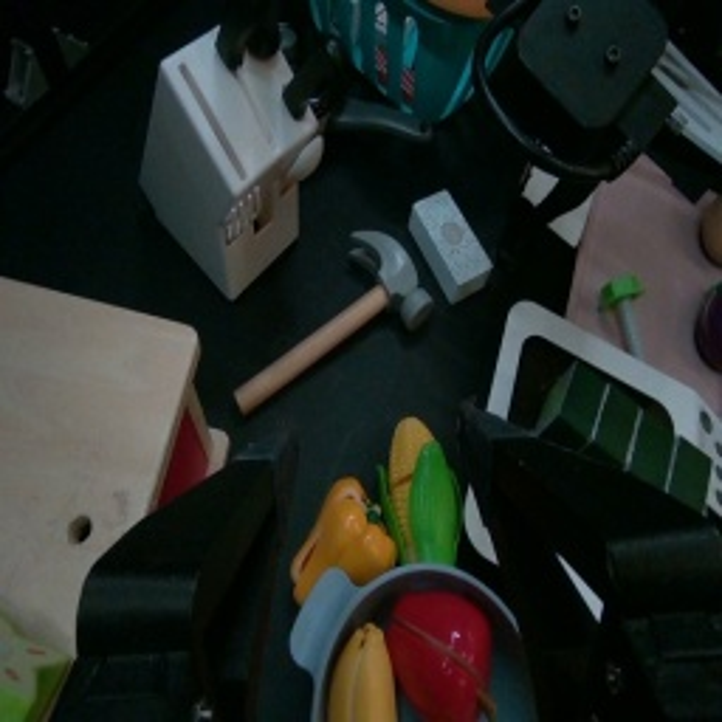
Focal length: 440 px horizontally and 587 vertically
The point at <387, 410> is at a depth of 29.6 cm.
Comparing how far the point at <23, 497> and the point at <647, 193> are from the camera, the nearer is the point at <23, 497>.
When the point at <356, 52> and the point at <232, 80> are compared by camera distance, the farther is the point at <356, 52>.
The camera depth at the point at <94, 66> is 36.9 cm.
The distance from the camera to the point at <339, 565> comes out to 23.3 cm.
